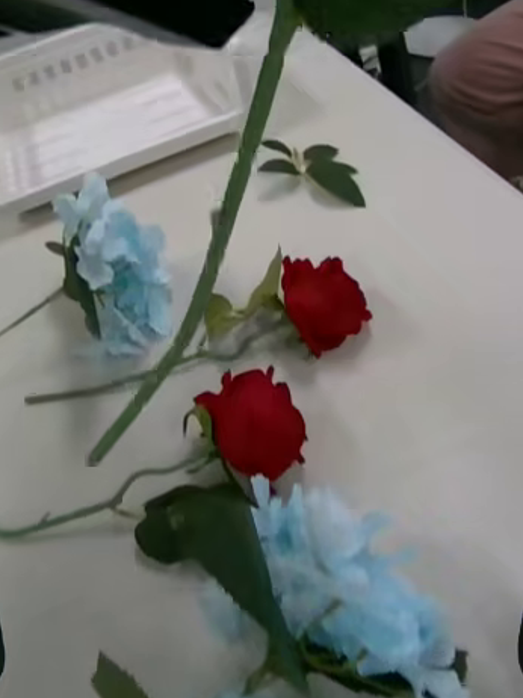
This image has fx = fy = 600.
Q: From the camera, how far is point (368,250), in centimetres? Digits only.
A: 58.2
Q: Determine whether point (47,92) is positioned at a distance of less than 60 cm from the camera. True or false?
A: false
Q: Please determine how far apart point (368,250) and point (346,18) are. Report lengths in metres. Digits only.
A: 0.430
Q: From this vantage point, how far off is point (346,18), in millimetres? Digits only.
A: 159
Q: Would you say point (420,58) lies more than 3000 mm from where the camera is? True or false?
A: false
